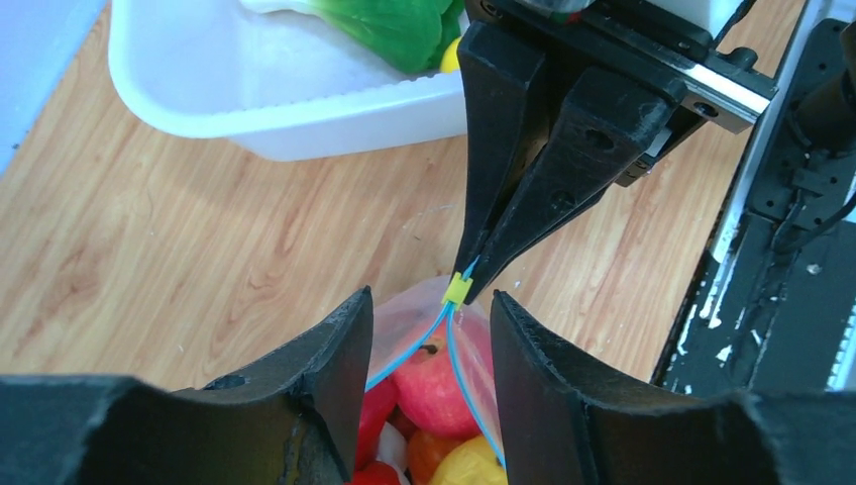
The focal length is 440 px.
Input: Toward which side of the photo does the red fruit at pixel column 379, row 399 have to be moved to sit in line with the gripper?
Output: Right
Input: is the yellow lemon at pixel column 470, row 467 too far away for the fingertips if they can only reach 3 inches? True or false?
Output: True
